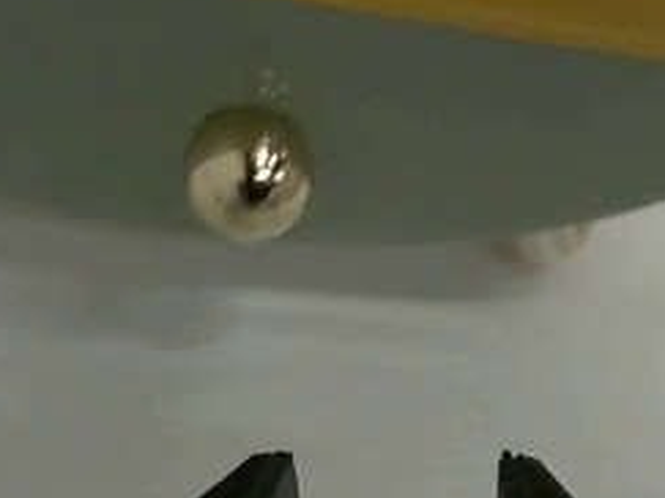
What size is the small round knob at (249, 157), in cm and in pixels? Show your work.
Physical size ~ 2.3 cm
Edges: (249, 108), (249, 242)
Size in pixels = 242 - 108 = 134 px
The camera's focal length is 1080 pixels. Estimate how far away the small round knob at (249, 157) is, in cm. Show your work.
Depth = focal length * physical size / size in pixels = 1080 * 2.3 / 134 = 18.5 cm
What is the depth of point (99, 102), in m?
0.182
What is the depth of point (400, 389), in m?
0.248
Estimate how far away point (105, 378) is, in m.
0.228
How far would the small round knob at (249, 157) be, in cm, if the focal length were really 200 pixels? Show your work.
Depth = focal length * physical size / size in pixels = 200 * 2.3 / 134 = 3.4 cm
